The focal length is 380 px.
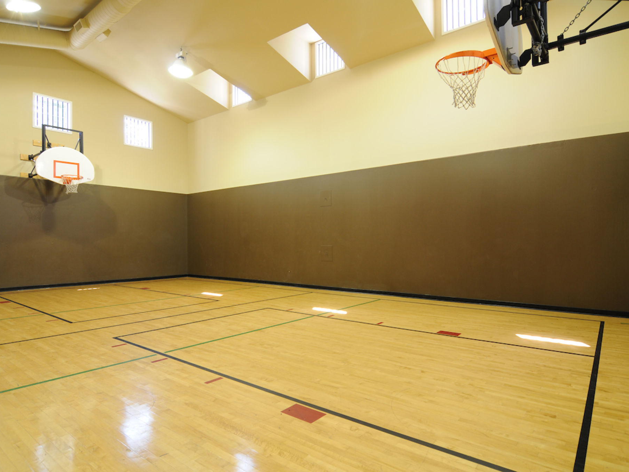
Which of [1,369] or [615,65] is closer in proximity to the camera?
[1,369]

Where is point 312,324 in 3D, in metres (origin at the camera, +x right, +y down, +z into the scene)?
(-0.02, 1.01, 4.30)

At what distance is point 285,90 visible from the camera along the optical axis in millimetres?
8047

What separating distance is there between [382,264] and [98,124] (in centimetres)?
707

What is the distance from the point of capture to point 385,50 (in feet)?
20.9

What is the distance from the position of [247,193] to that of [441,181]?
4.63 m

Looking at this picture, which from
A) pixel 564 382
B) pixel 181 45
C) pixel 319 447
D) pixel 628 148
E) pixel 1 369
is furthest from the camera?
pixel 181 45

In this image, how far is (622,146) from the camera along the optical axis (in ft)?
14.6

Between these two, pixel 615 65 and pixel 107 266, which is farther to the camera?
pixel 107 266

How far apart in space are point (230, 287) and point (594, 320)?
6.27 m

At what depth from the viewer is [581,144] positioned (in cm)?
470

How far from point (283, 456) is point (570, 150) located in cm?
509

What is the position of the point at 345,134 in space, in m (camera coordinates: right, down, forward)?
(0.58, -1.91, 7.08)

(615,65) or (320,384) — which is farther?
(615,65)

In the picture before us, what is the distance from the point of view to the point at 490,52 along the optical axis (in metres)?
4.21

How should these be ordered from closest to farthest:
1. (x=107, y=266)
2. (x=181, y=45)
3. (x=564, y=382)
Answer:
(x=564, y=382)
(x=181, y=45)
(x=107, y=266)

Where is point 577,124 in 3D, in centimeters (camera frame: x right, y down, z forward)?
(338, -143, 476)

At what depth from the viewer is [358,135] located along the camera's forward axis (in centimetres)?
688

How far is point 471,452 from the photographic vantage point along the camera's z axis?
1627mm

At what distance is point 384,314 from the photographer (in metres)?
4.83

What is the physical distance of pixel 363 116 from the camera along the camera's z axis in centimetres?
681

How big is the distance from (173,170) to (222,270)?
3066mm

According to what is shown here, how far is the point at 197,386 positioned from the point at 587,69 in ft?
18.6
